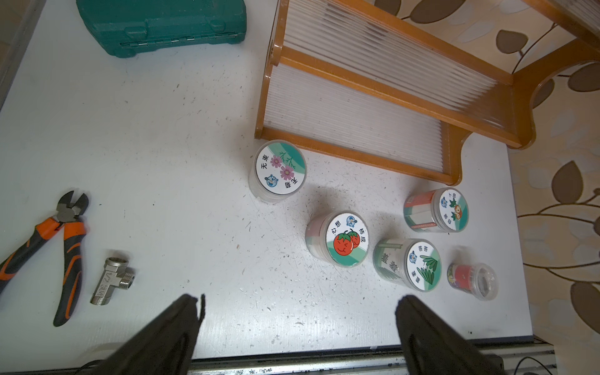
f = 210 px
Input: Is the distance from the camera to the spot at pixel <368, 237> greater than the distance to the spot at pixel <384, 326>? Answer yes or no.
Output: no
Input: closest to cam between the spot at pixel <238, 93> and the spot at pixel <541, 193>?
Output: It's the spot at pixel <238, 93>.
Input: From this vantage point, how far off is the spot at pixel <484, 209>?
Output: The spot at pixel <484, 209> sits about 0.561 m away.
Input: What distance separates the spot at pixel <522, 17> from the camera?
Output: I'd estimate 0.522 m.
Input: How far from the camera would you say the spot at pixel <242, 133> is?
Output: I'd estimate 0.391 m.
